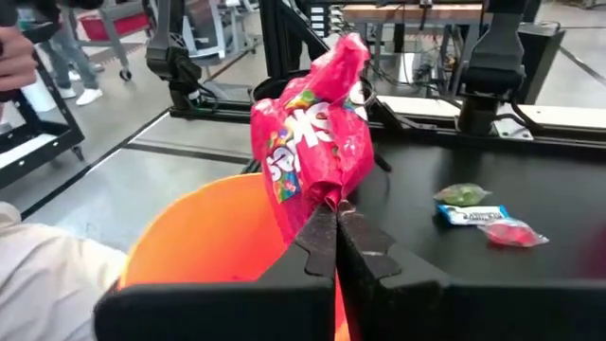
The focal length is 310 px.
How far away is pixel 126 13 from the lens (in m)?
3.029

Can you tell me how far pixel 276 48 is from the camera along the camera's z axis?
54.4 centimetres

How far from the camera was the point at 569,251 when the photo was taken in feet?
1.160

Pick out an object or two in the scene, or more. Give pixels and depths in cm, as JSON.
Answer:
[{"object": "orange bowl", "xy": [204, 238], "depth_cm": 28.6}, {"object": "red candy packet", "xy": [317, 142], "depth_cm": 11.4}]

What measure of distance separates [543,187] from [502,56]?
0.202 meters

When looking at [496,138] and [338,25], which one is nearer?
[496,138]

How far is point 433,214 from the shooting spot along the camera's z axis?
0.412 m

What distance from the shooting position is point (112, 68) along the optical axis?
3.427 metres

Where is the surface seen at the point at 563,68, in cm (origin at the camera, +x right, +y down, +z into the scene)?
(247.7, -93.8, 287.5)

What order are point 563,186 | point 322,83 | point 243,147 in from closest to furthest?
point 322,83, point 563,186, point 243,147

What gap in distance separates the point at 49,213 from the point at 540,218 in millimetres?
2103

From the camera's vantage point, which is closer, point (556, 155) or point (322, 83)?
point (322, 83)

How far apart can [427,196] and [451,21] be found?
1.428 meters

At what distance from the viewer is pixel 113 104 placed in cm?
279.3

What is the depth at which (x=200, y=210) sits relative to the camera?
0.899ft

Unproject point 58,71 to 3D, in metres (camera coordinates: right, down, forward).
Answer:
(-2.202, -0.875, 2.760)

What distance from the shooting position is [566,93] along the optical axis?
2473 mm

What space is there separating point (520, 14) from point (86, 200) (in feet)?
6.688
